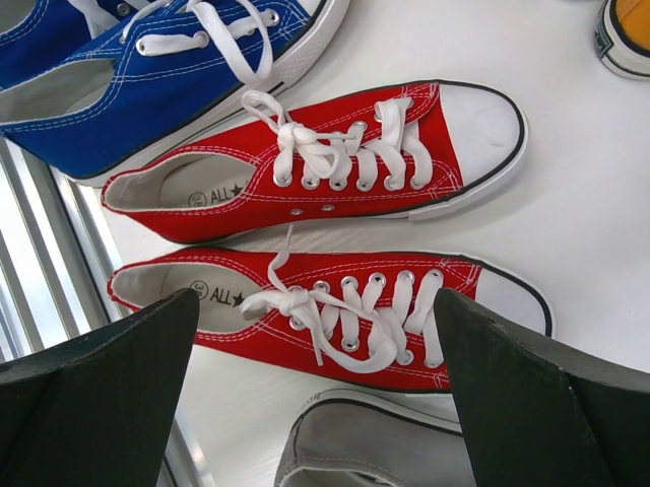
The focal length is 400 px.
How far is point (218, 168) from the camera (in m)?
0.269
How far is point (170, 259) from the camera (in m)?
0.226
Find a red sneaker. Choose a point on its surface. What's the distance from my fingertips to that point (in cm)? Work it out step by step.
Where the fingertips would meet: pixel (314, 300), depth: about 14.9 cm
Red sneaker: pixel (418, 149), depth: about 22.6 cm
Ahead = object depth - fingertip depth = 22.6 - 14.9 = 7.7 cm
Right of the fingertips: about 5.7 cm
Down from the fingertips: about -7.6 cm
Total distance = sqrt(ahead^2 + right^2 + down^2) = sqrt(7.7^2 + 5.7^2 + (-7.6)^2) = 12.2 cm
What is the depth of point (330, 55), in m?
0.292
